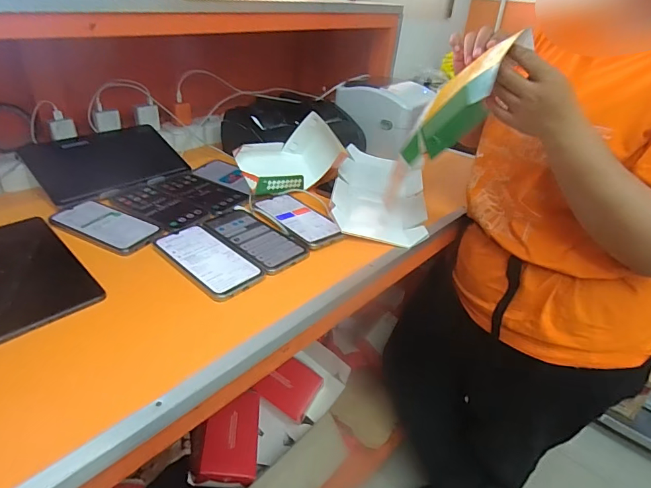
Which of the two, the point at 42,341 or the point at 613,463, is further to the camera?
the point at 613,463

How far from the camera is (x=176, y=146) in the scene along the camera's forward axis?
3.045ft

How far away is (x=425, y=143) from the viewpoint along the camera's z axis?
0.531m

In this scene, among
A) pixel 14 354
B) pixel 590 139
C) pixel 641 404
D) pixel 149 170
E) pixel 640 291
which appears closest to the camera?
pixel 14 354

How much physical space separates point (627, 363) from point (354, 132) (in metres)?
0.664

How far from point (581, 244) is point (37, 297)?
28.26 inches

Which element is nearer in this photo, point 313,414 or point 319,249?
point 319,249

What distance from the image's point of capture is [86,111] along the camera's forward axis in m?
0.797

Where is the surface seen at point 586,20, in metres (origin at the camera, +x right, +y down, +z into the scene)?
(0.448, -0.384, 0.712)

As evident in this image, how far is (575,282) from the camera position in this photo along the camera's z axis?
62.3 centimetres

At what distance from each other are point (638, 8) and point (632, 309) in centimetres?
46.4

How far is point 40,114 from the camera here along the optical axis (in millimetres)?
740

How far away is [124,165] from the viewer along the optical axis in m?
0.800

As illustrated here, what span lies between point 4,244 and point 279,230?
37.6 centimetres

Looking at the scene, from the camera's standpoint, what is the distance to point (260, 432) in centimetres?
96.8

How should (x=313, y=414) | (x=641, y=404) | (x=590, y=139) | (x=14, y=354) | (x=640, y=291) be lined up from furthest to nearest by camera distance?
1. (x=641, y=404)
2. (x=313, y=414)
3. (x=640, y=291)
4. (x=590, y=139)
5. (x=14, y=354)

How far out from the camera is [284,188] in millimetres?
760

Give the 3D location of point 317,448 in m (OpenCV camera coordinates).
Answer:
(-0.018, 0.458, 0.948)

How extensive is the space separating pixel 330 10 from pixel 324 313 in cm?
77.5

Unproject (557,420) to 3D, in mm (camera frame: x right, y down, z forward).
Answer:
(437, 332, 811)

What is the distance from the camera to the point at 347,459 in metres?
1.062

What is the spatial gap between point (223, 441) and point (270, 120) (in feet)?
2.288

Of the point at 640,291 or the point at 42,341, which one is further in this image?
the point at 640,291
